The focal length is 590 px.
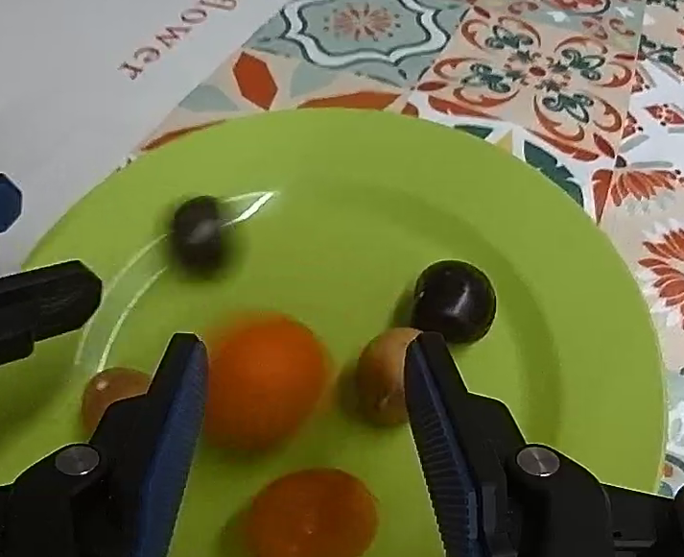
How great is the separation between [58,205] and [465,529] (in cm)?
22.4

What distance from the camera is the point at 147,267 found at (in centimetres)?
20.5

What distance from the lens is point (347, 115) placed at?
228mm

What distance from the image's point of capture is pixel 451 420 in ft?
0.312

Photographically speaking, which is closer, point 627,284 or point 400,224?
point 627,284

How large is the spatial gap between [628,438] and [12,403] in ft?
0.618

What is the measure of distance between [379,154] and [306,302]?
6.4cm

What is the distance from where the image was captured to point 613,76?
26.9 centimetres

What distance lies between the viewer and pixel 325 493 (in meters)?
0.141

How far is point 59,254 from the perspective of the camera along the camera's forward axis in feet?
0.648

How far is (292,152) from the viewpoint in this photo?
0.223m

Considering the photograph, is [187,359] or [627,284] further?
[627,284]

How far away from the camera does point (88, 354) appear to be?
0.186 m

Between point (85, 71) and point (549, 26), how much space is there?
26.2cm

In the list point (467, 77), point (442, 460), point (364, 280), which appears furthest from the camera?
point (467, 77)

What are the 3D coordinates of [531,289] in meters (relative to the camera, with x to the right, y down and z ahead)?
(0.063, 0.005, 0.190)

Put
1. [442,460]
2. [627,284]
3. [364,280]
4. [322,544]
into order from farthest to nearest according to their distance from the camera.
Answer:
[364,280], [627,284], [322,544], [442,460]

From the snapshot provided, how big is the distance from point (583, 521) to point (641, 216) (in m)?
0.184

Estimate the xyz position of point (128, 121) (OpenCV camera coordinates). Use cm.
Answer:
(-10.4, -7.4, 26.6)

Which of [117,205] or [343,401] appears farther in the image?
[117,205]

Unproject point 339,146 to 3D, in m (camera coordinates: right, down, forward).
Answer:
(-0.001, -0.050, 0.223)

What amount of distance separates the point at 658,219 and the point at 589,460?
0.115m

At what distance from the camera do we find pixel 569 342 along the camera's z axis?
177mm
